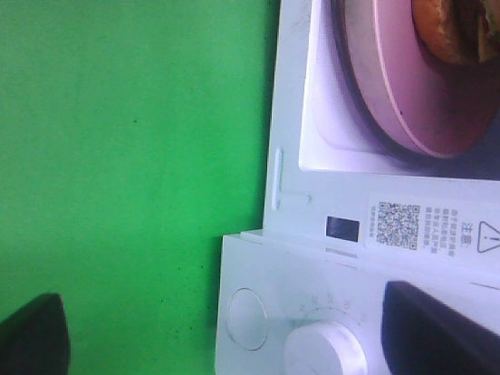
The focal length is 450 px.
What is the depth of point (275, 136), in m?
0.30
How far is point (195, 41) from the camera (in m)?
0.28
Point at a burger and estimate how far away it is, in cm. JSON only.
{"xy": [458, 33], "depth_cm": 31.0}
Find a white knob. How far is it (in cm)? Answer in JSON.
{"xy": [325, 361], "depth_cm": 20.6}
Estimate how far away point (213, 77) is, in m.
0.29
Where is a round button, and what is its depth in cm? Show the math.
Pixel: (246, 319)
Endpoints: (246, 288), (246, 350)
Span in the image = 350 - 288 = 62 px
Real span: about 3.6 cm
Distance from the camera = focal length * real span / span in the image = 450 * 3.6 / 62 = 26.1 cm
